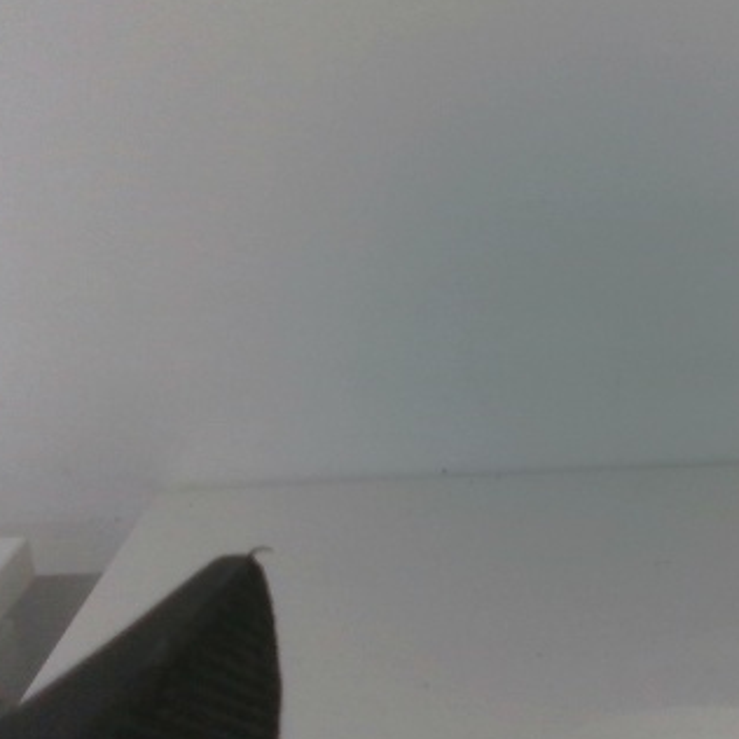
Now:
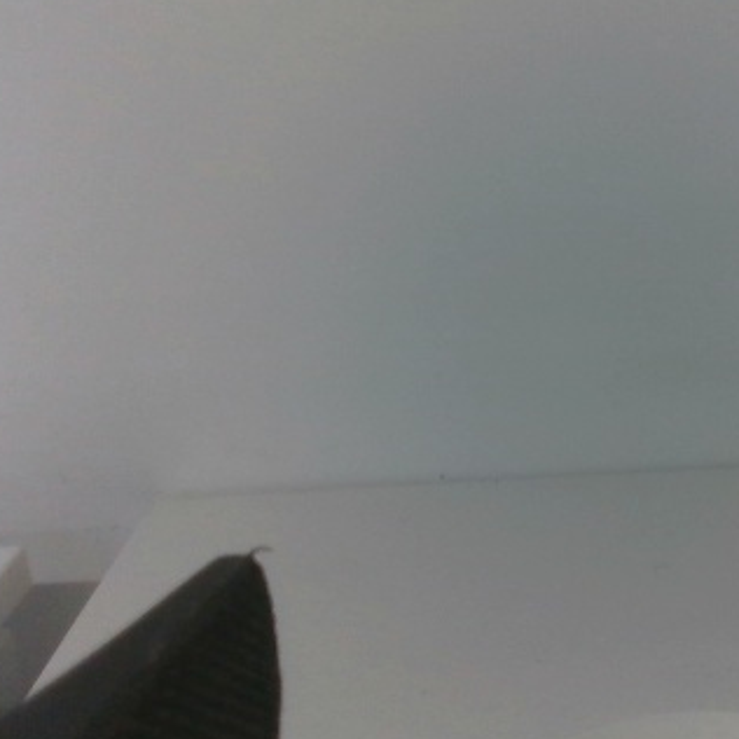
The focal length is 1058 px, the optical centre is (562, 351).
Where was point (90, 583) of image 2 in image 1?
[92, 575]
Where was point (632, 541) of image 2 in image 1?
[635, 537]
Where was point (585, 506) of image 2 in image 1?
[589, 502]
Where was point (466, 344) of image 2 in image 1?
[470, 339]
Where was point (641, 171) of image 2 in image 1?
[647, 167]
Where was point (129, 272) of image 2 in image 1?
[134, 264]
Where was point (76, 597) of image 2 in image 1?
[78, 589]
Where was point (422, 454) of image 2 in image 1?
[425, 449]
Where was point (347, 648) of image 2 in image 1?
[350, 642]
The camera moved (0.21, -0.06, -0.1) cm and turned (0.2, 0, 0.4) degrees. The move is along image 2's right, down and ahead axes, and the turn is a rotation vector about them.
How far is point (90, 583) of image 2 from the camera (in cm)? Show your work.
Same point in image 1: (92, 575)
Lens distortion: small
Corrected for the turn = (92, 575) rotated by (-0.2, 0, -0.4) degrees = (93, 582)
Parallax in x = 93 - 90 = 3 px, too small to triangulate
Depth ≈ 66.4 cm
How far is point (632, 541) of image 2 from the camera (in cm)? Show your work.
Same point in image 1: (635, 537)
Lens distortion: small
Corrected for the turn = (635, 537) rotated by (-0.2, 0, -0.4) degrees = (636, 540)
Parallax in x = 636 - 632 = 4 px, too small to triangulate
Depth ≈ 58.2 cm
